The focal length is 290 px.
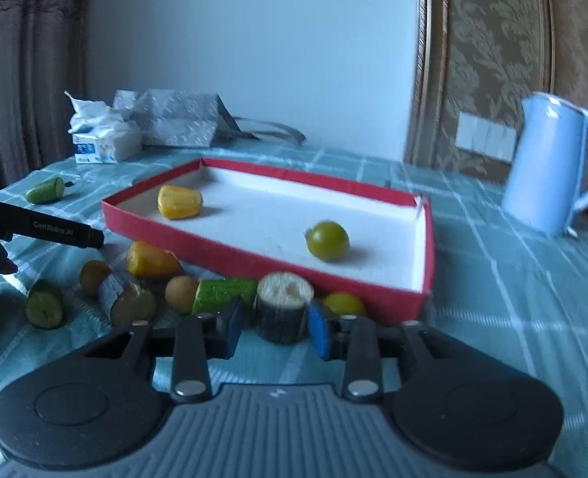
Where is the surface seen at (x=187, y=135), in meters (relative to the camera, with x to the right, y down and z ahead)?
(-0.223, -0.220, 0.567)

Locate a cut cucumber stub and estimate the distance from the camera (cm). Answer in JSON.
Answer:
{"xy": [44, 310], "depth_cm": 14.5}

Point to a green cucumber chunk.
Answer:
(224, 294)

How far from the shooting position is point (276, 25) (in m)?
0.66

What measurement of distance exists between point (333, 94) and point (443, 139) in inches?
12.27

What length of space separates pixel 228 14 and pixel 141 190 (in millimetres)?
702

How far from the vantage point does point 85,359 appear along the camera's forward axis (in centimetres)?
5.6

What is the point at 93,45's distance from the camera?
798 millimetres

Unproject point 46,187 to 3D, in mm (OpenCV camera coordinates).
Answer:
(-364, -75, 315)

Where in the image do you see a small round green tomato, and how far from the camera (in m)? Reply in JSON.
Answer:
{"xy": [328, 241], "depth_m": 0.245}

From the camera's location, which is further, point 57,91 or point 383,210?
point 57,91

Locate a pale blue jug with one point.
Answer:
(543, 167)

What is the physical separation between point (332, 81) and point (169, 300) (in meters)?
0.72

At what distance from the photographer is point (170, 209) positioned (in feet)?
0.97

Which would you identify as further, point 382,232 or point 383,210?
point 383,210

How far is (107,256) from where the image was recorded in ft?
0.78

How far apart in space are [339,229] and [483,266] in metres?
0.17

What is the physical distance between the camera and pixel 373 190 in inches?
13.86

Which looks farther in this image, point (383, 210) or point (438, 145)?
point (438, 145)

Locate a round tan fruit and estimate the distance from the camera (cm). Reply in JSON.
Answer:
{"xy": [181, 293], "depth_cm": 18.1}

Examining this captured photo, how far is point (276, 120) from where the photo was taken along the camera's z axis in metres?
0.79

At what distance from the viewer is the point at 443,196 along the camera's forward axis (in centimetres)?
44.9
